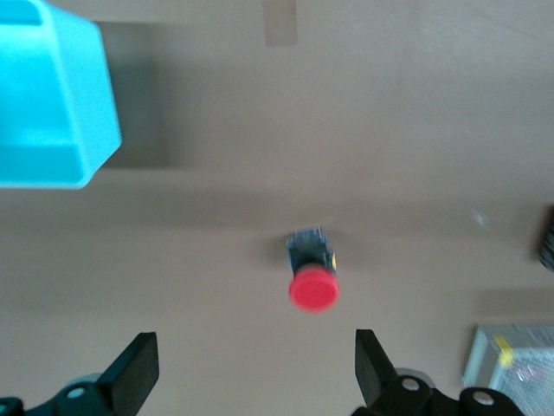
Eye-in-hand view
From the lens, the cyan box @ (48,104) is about 10in away.
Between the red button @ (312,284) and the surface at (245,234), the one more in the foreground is the red button @ (312,284).
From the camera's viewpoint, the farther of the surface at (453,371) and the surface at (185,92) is the surface at (453,371).
